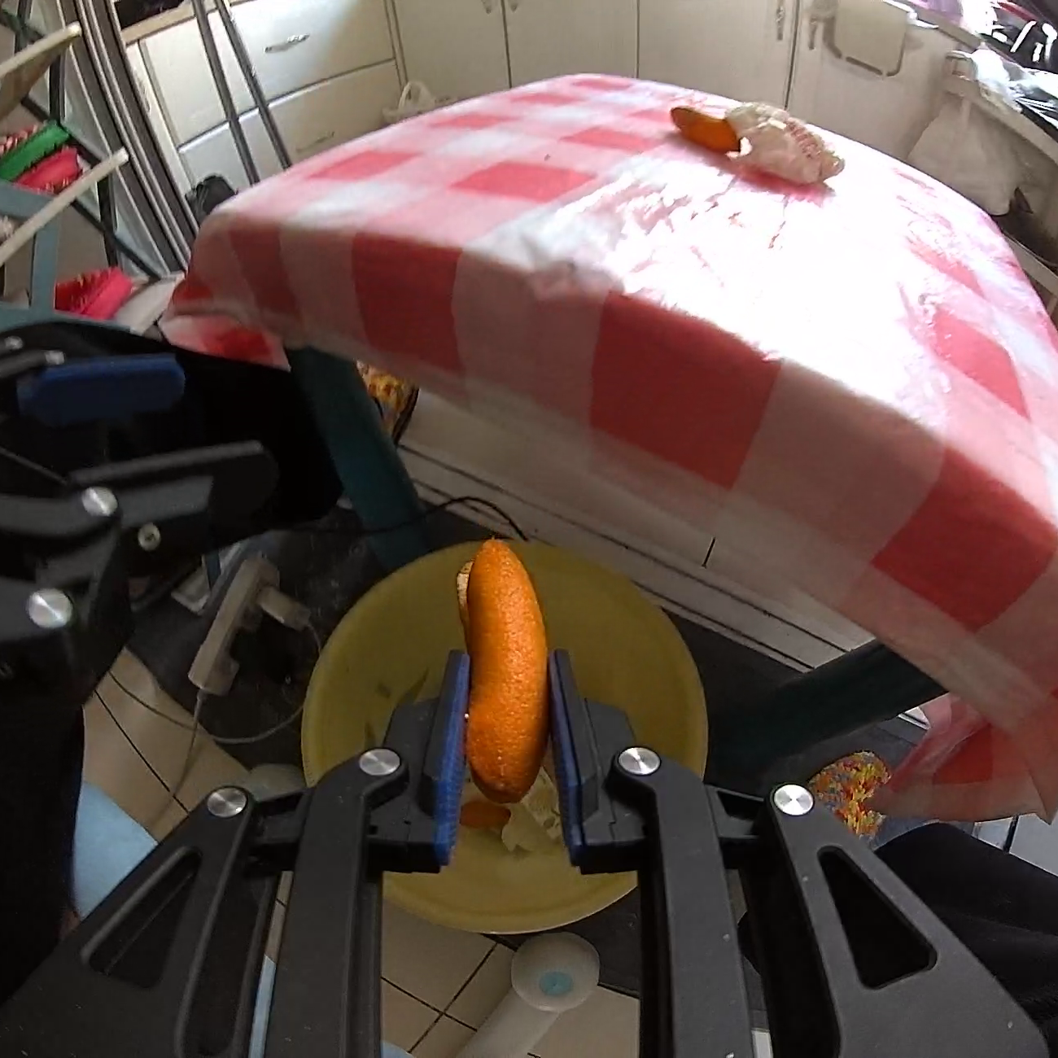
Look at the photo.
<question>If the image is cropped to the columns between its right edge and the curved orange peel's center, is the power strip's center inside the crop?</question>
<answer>no</answer>
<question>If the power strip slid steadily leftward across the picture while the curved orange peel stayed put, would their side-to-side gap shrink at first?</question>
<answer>no</answer>
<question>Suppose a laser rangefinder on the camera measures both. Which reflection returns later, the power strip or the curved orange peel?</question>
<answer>the power strip</answer>
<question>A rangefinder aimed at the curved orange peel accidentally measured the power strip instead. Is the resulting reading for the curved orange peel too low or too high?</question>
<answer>too high</answer>
